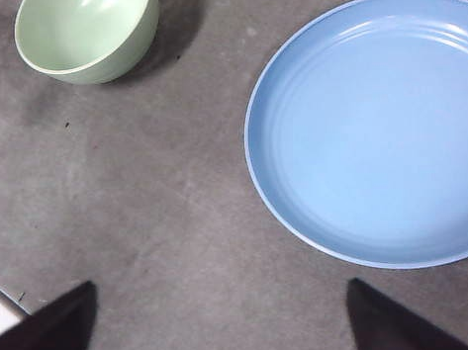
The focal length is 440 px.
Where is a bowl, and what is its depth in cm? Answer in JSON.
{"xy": [87, 16], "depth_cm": 44.0}
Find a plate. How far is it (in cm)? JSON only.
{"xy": [397, 125], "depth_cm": 31.4}
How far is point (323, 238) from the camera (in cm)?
29.8
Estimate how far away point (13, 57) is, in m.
0.471
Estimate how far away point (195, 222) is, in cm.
34.5
